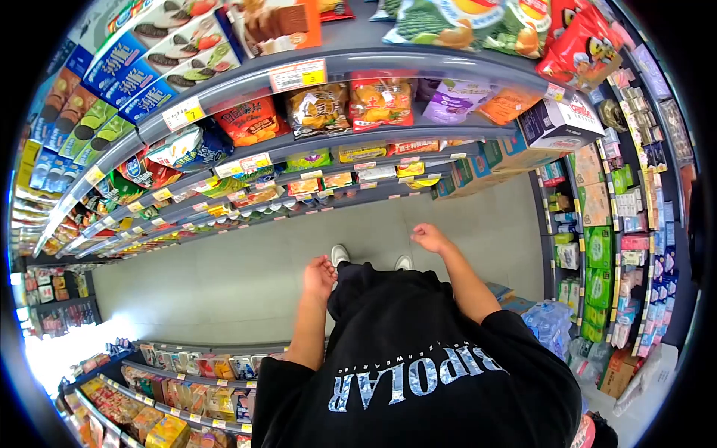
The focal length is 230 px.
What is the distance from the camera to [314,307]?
515 mm

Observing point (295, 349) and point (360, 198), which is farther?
point (360, 198)

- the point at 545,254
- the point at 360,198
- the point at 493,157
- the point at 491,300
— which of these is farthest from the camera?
the point at 545,254

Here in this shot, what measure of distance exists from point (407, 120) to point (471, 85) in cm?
18.1

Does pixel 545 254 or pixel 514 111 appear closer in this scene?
pixel 514 111

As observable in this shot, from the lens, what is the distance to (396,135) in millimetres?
651

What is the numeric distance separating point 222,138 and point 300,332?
0.490 m

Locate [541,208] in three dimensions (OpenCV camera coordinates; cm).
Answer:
(153.5, -18.9, 145.5)

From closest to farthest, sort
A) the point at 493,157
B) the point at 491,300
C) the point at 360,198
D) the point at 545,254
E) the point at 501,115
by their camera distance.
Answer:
the point at 491,300, the point at 501,115, the point at 493,157, the point at 360,198, the point at 545,254

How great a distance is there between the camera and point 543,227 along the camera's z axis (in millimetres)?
1464

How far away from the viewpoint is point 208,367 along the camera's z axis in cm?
110.2

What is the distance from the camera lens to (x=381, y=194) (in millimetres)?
1328

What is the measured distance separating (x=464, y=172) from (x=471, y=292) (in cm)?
71.6

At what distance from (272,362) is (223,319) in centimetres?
141.3

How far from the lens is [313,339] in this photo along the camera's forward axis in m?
0.467

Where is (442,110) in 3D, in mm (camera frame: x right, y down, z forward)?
(200, -285, 462)

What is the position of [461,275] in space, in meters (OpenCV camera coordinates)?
(0.241, 0.103, 0.489)

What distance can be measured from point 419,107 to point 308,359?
660 mm

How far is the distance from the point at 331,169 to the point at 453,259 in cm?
48.9

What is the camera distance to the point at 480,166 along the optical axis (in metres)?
0.833

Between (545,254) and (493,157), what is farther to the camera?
(545,254)

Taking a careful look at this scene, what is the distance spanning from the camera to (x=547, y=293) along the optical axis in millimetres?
1469

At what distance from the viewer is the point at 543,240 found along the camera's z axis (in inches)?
57.90
